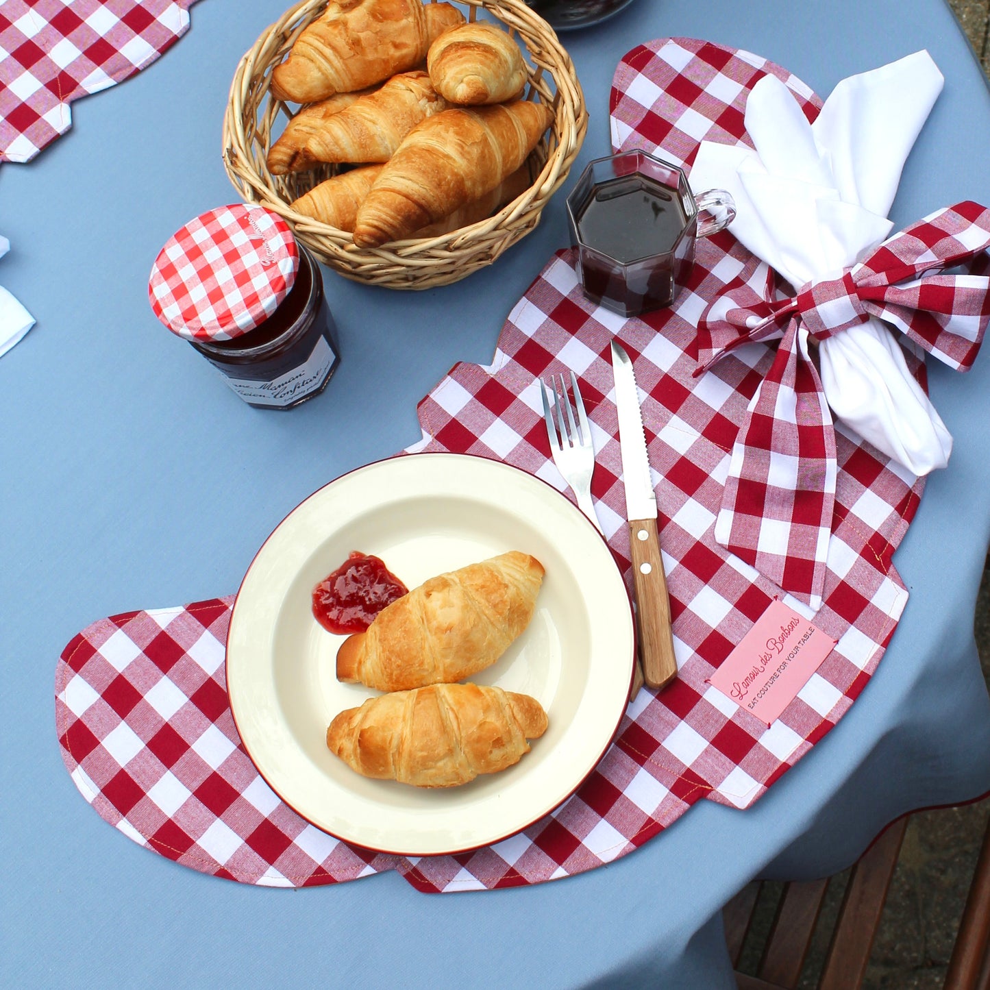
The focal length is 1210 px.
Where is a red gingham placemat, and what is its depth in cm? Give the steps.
Position in the image: (495, 413)
Opposite edges: (175, 858), (917, 365)
Apparent size = √((917 − 175)² + (858 − 365)²) = 891 px
Real size ≈ 54.2 cm
Distance from the camera = focal length × real size ÷ apparent size = 1210 × 54.2 ÷ 891 = 73.6 cm
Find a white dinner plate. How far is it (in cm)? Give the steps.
Position in the image: (420, 549)
Opposite edges: (242, 738), (610, 558)
Apparent size = √((610 − 242)² + (738 − 558)²) = 410 px
Real size ≈ 24.2 cm
Distance from the camera = focal length × real size ÷ apparent size = 1210 × 24.2 ÷ 410 = 71.4 cm
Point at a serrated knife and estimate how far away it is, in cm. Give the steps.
Position in the image: (642, 531)
Opposite edges: (621, 347), (662, 685)
Apparent size = √((662 − 621)² + (685 − 347)²) = 340 px
Real size ≈ 20.6 cm
Distance from the camera = focal length × real size ÷ apparent size = 1210 × 20.6 ÷ 340 = 73.3 cm
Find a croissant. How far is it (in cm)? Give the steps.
Position in the image: (436, 734)
Opposite edges: (327, 743), (545, 724)
Apparent size = √((545 − 327)² + (743 − 724)²) = 219 px
Real size ≈ 12.2 cm
Distance from the camera = focal length × real size ÷ apparent size = 1210 × 12.2 ÷ 219 = 67.4 cm
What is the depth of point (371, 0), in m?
0.733
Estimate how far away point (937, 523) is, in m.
0.732
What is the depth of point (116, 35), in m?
0.859
